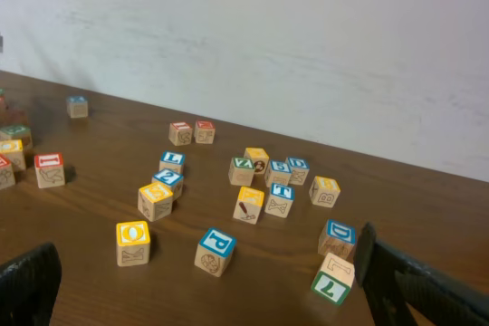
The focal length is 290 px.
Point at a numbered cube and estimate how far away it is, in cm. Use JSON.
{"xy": [215, 248], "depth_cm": 27.8}
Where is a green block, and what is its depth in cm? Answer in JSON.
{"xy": [328, 286], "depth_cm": 28.4}
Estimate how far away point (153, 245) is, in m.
0.308
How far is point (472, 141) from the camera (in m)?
0.550
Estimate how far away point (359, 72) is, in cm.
52.9
